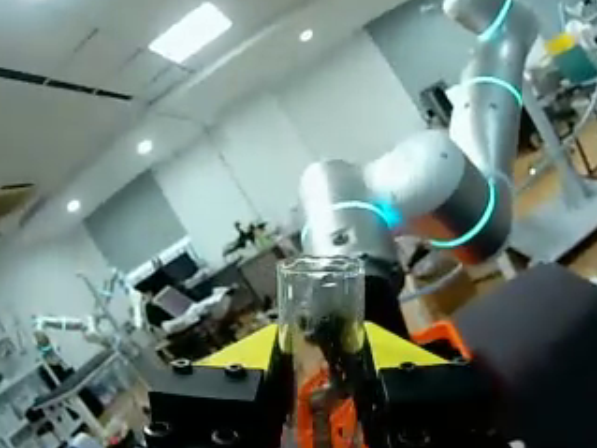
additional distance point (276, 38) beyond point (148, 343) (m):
1.0
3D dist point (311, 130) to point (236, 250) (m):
1.9
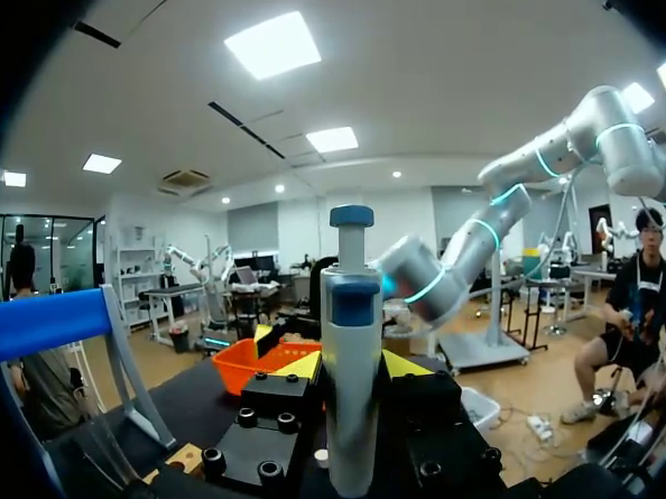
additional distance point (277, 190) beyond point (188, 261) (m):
2.3
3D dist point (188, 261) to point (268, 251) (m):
3.3
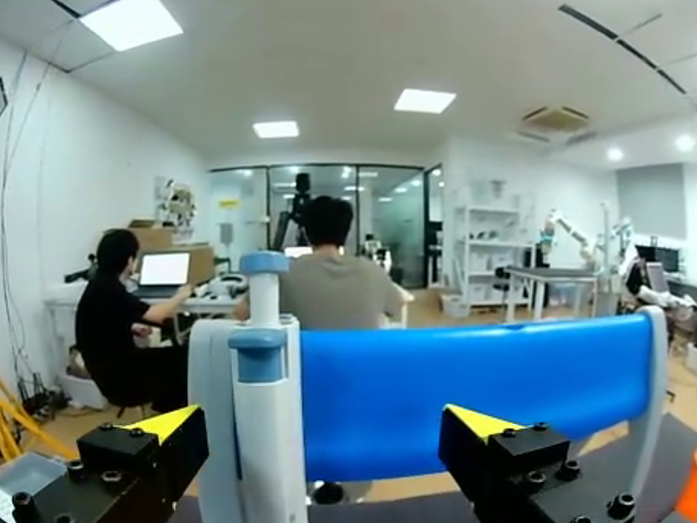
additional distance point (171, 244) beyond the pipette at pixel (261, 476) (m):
3.4
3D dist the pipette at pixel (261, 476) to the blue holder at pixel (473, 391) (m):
0.1
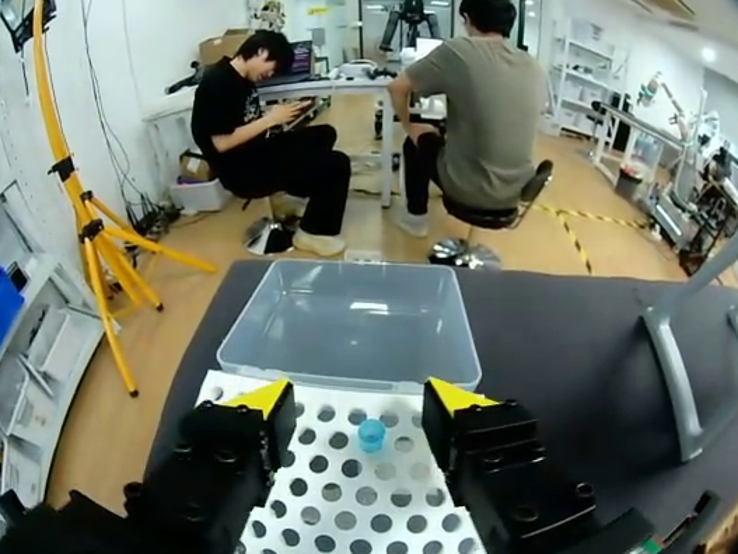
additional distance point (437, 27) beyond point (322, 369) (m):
1.8
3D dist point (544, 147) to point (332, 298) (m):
3.4
